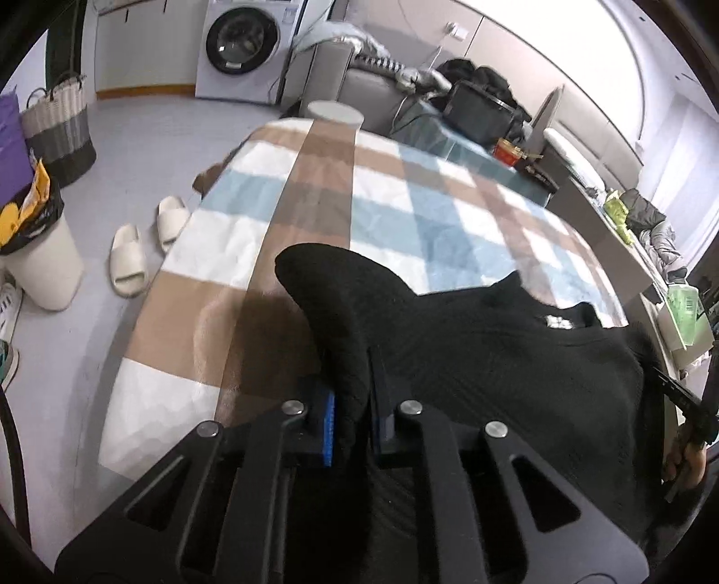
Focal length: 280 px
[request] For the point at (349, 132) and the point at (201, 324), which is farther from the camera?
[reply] The point at (349, 132).
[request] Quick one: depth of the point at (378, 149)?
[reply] 40.3 cm.
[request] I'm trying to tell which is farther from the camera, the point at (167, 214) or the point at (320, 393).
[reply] The point at (167, 214).
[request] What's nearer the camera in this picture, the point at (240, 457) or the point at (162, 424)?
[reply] The point at (240, 457).
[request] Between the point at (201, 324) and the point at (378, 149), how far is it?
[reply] 36.6 cm.
